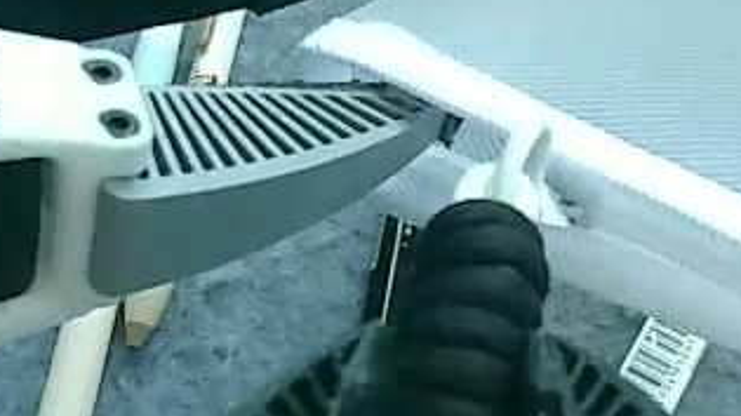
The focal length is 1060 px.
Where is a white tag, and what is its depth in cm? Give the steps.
Location: (662, 356)
Edges: (629, 348), (690, 378)
Apparent size = √((690 − 629)² + (378 − 348)²) = 68 px
Physical size ≈ 1.6 cm
Distance = focal length × physical size / apparent size = 1060 × 1.6 / 68 = 24.9 cm
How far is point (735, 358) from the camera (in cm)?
26.4
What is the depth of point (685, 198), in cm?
17.8
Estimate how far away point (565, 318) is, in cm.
26.9
